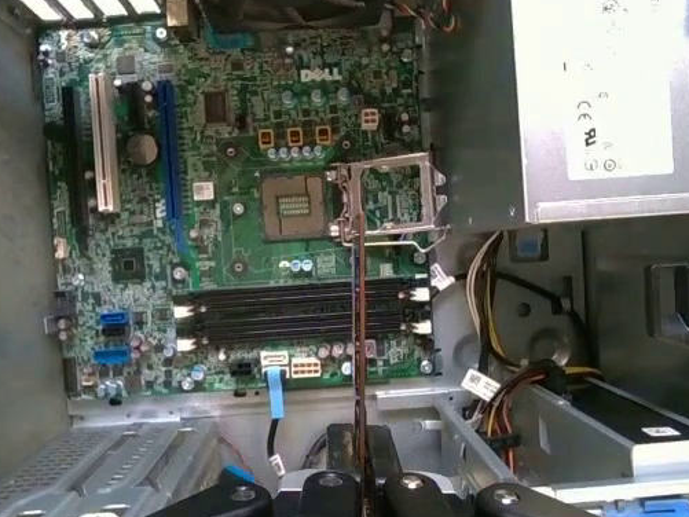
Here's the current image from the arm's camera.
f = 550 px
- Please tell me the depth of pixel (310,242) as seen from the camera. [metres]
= 0.356
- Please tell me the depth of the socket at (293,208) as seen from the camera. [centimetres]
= 35.5
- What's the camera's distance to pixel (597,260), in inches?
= 14.3
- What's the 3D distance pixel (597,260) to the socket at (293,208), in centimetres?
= 20.3
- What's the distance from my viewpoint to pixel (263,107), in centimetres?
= 35.4
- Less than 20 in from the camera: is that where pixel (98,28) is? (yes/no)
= yes
